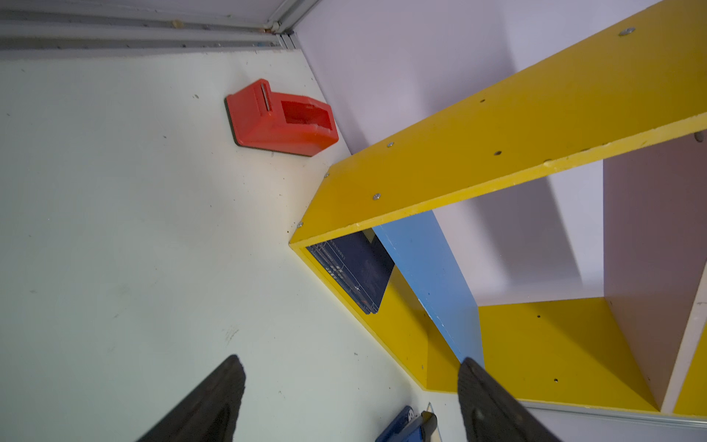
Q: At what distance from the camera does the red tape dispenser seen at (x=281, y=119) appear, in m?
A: 0.322 m
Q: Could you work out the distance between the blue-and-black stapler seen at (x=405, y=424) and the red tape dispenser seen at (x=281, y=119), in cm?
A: 56.8 cm
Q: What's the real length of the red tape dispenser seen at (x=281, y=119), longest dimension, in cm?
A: 15.8 cm
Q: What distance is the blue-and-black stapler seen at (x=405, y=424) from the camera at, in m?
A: 0.494 m
